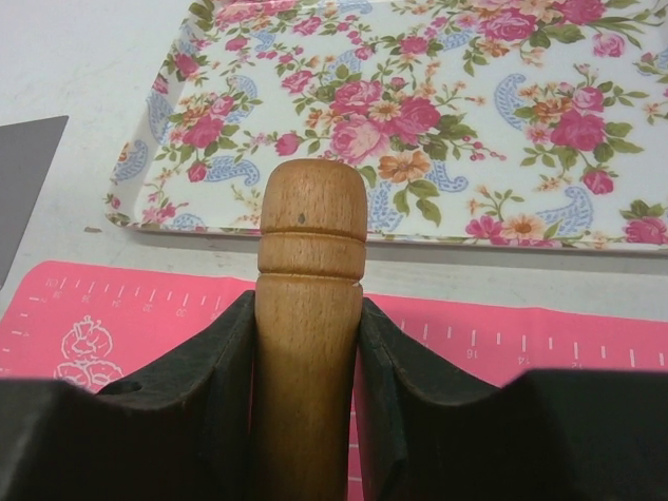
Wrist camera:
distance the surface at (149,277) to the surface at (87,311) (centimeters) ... 4
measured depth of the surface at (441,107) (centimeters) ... 25
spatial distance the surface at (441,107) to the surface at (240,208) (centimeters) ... 12
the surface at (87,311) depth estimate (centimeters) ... 23
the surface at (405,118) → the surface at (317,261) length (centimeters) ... 16
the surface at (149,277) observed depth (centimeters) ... 23
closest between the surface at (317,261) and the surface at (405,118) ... surface at (317,261)
